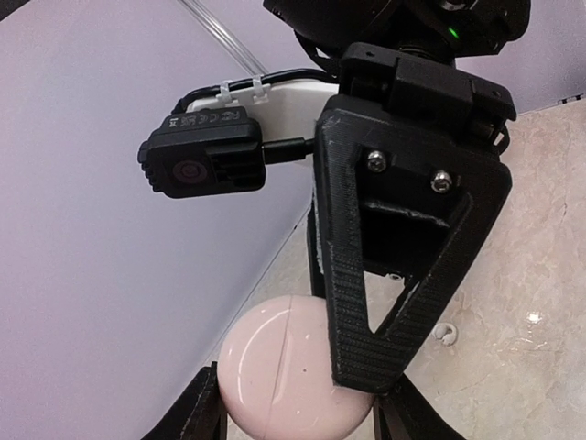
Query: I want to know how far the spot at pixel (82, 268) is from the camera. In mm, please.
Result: Approximately 556 millimetres
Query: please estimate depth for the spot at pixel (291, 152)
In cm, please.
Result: Approximately 13.8 centimetres
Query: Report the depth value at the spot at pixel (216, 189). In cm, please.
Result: Approximately 14.3 centimetres
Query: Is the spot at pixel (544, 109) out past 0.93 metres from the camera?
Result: No
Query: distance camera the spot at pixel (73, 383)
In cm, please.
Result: Approximately 50.3 centimetres
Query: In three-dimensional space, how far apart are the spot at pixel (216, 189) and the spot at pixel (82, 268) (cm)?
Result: Approximately 58.1 centimetres
